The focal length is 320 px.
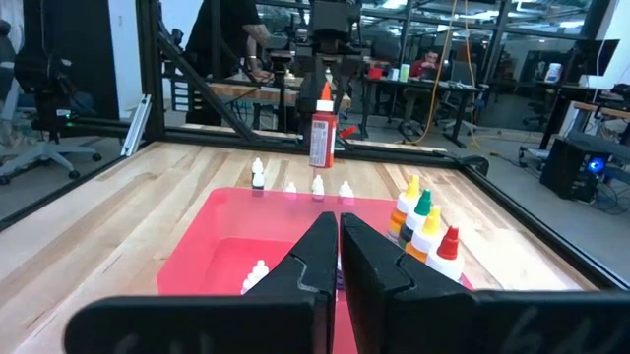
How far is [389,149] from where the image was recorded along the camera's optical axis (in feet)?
2.714

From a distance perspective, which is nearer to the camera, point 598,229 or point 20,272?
point 20,272

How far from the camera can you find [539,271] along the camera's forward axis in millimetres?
411

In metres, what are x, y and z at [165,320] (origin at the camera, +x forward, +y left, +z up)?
(0.035, 0.017, -0.016)

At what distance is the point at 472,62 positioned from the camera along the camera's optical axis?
13.620 ft

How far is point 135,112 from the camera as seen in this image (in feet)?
2.354

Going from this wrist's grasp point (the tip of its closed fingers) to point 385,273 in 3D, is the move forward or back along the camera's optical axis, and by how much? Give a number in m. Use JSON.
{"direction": "back", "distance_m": 0.044}

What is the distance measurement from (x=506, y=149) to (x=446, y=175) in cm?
424.0

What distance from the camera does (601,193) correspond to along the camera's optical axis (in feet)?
9.972

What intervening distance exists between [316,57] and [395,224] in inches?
9.88

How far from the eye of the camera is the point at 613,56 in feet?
10.582

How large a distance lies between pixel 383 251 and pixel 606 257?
9.242 ft

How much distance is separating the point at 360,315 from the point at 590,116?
441.1 cm

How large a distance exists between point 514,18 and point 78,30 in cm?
487.7

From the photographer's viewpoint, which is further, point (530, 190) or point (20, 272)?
point (530, 190)

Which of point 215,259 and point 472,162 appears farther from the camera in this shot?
point 472,162

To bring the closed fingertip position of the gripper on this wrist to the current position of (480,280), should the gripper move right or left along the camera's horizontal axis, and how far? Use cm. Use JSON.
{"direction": "right", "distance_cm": 18.9}

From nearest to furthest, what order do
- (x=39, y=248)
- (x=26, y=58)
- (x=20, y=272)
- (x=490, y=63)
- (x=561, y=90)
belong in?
1. (x=20, y=272)
2. (x=39, y=248)
3. (x=26, y=58)
4. (x=561, y=90)
5. (x=490, y=63)

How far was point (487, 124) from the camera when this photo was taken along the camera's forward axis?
450.3cm

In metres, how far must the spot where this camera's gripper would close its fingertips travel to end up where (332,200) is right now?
0.292

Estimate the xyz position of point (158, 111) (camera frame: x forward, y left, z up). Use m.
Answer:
(0.745, 0.363, 0.152)

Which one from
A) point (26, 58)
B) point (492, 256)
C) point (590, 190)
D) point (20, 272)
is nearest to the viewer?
point (20, 272)

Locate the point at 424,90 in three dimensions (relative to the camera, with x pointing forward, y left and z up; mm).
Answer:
(4126, -1428, 1108)

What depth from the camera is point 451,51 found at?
4.086 meters

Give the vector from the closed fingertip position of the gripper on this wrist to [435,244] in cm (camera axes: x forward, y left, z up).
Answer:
(16.2, -9.2, -3.9)

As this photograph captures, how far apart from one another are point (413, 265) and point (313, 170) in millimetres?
609

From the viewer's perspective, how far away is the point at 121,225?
0.413 meters
